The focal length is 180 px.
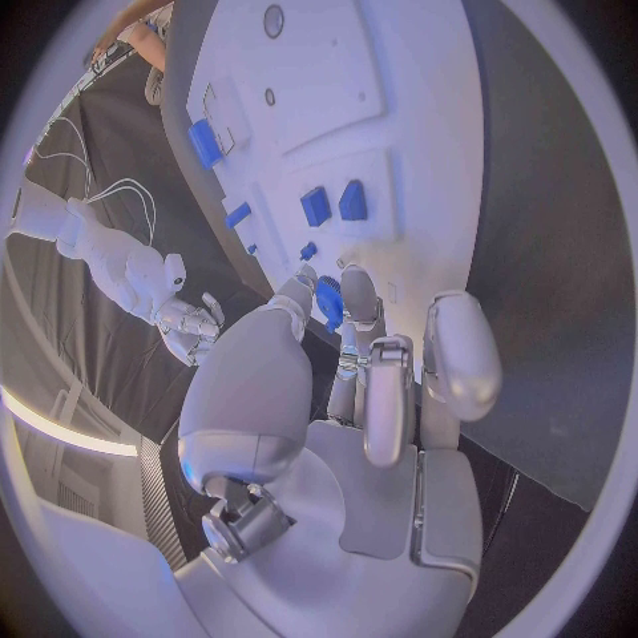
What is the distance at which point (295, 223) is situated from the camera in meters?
0.194

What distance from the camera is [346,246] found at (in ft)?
0.528

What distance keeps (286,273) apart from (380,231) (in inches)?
7.97

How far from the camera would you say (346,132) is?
0.303 ft

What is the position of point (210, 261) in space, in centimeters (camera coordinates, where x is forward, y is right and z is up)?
(96.8, -69.6, 29.5)

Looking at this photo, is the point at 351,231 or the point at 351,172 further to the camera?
the point at 351,231

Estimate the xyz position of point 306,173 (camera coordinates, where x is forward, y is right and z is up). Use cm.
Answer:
(13.4, -1.4, 10.0)

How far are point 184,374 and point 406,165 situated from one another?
1.352 m

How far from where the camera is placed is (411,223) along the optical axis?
0.341 feet

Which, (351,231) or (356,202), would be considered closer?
(356,202)

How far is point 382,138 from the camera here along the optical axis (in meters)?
0.081

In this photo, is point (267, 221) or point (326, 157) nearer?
point (326, 157)

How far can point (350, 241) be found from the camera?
0.505 feet

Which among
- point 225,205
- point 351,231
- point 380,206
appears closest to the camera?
point 380,206

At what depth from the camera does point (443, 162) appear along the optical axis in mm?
68

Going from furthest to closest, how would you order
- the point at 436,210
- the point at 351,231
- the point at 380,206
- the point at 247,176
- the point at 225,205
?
the point at 225,205 → the point at 247,176 → the point at 351,231 → the point at 380,206 → the point at 436,210

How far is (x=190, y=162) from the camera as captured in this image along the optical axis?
0.354 meters

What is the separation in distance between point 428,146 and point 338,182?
0.067 metres

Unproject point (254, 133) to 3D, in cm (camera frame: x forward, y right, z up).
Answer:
(14.4, -7.3, 15.8)

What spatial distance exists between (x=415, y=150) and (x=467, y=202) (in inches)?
1.40

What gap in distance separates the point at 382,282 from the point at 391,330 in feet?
0.167

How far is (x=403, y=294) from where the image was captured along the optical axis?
0.146 meters

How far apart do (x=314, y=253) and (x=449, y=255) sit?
13.9cm
